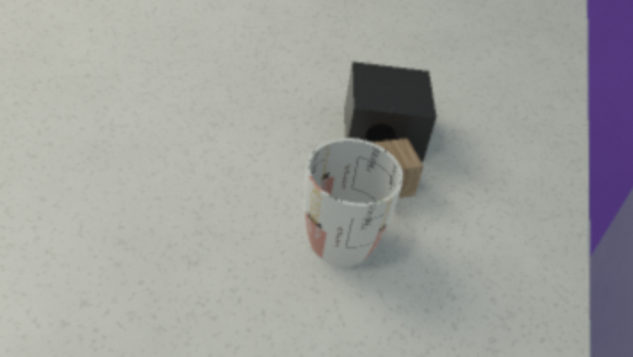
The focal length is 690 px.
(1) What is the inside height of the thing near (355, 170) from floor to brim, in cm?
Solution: 7.5
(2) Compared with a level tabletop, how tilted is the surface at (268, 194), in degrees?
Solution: 0
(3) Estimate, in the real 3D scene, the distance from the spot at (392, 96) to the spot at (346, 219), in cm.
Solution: 17.3
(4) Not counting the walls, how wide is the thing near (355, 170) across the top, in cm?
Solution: 6.8
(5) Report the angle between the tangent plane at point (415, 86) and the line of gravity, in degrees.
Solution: 90
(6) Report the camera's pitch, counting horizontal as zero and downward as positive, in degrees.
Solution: 43
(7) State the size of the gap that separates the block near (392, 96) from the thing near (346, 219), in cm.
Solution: 7.3
